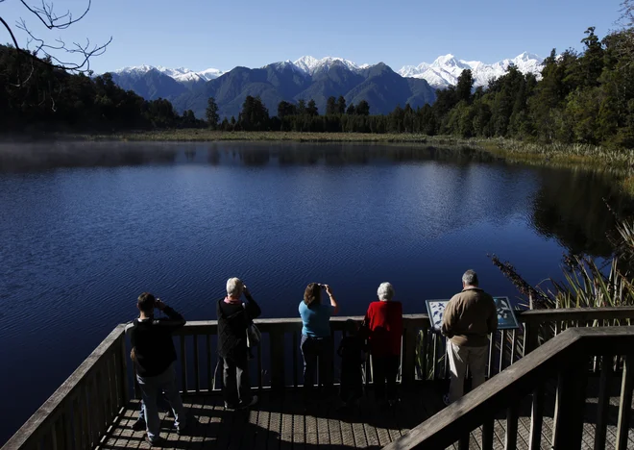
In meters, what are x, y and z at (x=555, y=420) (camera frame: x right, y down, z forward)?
(1.08, 0.89, 2.23)

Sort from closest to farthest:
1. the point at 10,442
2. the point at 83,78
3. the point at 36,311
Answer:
the point at 10,442, the point at 83,78, the point at 36,311

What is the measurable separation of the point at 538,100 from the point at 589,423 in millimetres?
66759

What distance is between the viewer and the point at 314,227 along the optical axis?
20875 millimetres

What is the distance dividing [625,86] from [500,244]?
103ft

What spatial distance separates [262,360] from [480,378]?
5.32 meters

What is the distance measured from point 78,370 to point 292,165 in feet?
151

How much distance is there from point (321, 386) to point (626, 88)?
149ft

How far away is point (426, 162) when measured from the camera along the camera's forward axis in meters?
53.1

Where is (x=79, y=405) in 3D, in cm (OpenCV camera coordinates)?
(-206, 156, 427)

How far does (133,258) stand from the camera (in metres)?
16.0

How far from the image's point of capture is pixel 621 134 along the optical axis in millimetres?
39656

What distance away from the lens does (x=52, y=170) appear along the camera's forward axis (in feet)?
132

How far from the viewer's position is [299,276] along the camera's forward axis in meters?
14.4

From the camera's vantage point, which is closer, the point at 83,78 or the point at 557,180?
the point at 83,78

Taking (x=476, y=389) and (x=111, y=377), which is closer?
(x=476, y=389)

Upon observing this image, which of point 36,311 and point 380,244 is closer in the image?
point 36,311

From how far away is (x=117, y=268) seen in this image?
48.8ft

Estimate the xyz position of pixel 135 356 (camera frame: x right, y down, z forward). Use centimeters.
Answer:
(-171, 124, 465)

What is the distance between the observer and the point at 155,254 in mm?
16453

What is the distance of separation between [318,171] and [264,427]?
40009 millimetres

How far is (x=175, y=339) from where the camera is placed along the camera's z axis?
381 inches

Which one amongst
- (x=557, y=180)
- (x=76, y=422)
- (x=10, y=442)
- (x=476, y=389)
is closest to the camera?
(x=476, y=389)
